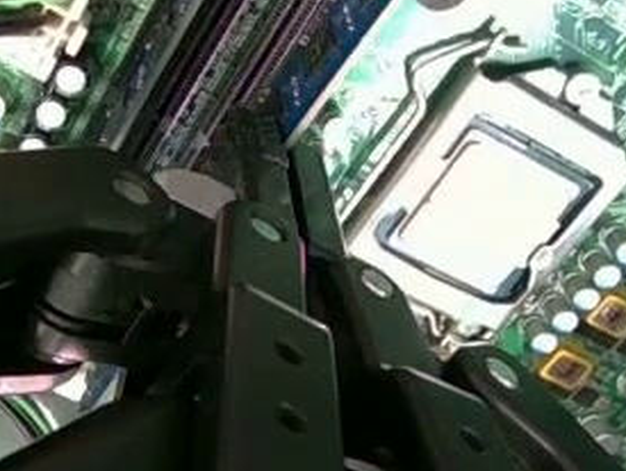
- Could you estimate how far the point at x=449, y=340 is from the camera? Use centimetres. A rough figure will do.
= 23
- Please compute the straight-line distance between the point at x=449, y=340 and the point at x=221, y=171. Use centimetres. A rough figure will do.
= 7
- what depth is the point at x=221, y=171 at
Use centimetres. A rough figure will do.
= 19
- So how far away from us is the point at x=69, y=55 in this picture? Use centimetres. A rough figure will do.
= 17
